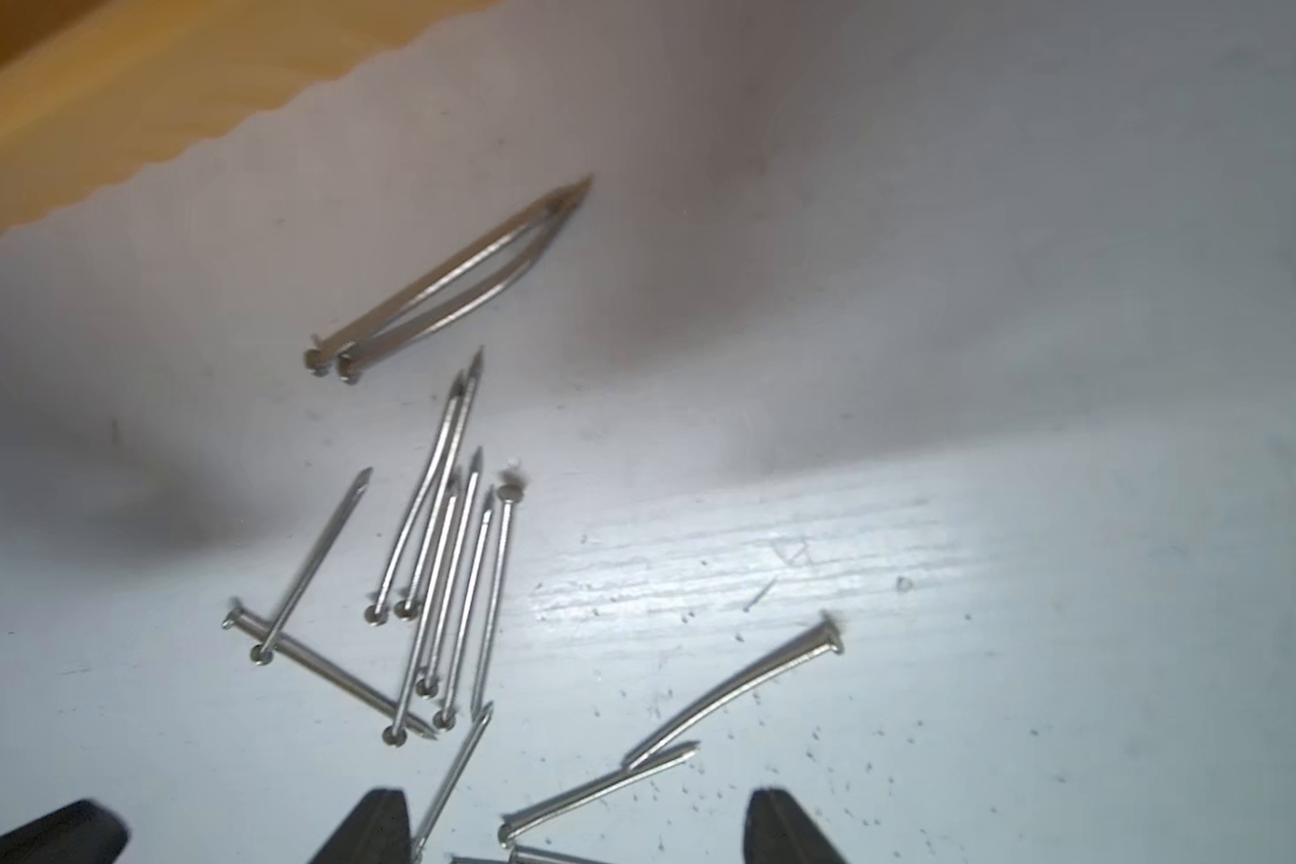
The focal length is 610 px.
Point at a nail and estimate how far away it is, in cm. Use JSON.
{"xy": [821, 640], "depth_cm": 14.8}
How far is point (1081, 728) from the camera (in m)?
0.14
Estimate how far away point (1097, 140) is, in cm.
10.4
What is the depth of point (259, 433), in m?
0.17
